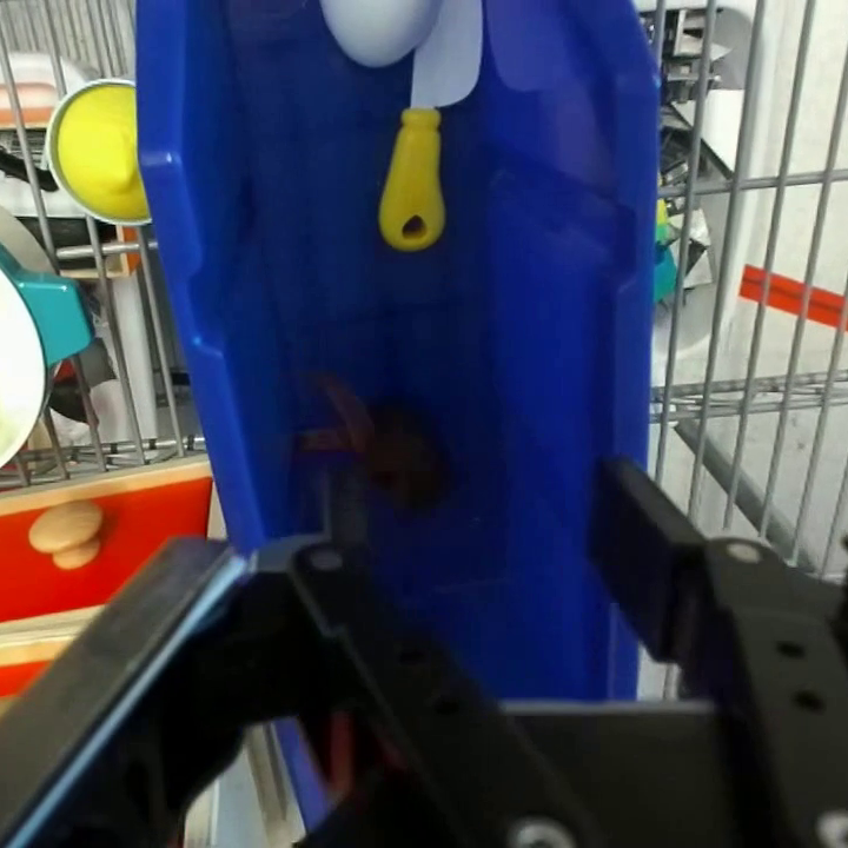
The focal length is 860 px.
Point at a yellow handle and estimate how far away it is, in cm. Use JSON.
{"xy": [412, 210], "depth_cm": 34.7}
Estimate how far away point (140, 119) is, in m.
0.237
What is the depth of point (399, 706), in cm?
8.7
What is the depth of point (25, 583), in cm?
37.5
